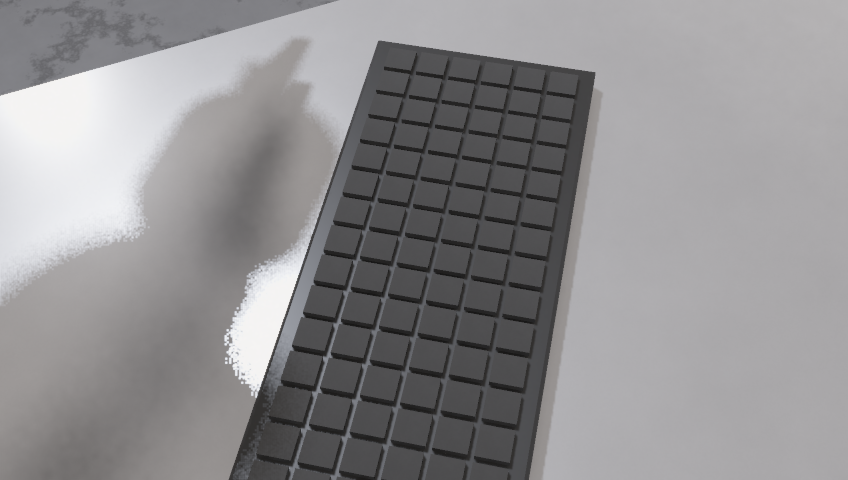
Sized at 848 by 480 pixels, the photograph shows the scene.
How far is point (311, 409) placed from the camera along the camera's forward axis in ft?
1.602

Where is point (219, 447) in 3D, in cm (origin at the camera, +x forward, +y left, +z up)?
(49.3, 9.5, -9.6)

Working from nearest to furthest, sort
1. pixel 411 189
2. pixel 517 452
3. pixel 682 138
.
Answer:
pixel 517 452, pixel 411 189, pixel 682 138

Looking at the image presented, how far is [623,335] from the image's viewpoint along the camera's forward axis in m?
0.528

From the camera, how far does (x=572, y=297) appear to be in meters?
0.541

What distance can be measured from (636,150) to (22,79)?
4.546 feet

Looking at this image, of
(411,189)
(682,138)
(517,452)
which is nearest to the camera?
(517,452)

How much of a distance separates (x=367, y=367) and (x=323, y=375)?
21 mm

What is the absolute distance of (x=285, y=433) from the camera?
47.8 cm

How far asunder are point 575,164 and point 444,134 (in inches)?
2.88

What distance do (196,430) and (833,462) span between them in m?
0.295

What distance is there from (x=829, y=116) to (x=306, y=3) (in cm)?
134.1

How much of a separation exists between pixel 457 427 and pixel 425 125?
186mm

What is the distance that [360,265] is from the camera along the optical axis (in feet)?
1.746

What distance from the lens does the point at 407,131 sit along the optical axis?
1.919ft

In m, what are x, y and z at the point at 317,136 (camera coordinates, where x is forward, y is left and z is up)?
(0.606, 0.061, 0.059)

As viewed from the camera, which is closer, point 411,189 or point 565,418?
point 565,418

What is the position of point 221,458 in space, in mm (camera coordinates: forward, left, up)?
(489, 93, -101)

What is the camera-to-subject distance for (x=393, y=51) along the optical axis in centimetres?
62.2

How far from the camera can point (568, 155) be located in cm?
57.8

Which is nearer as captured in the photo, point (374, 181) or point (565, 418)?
point (565, 418)

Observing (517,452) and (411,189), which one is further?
(411,189)

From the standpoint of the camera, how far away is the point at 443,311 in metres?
0.516
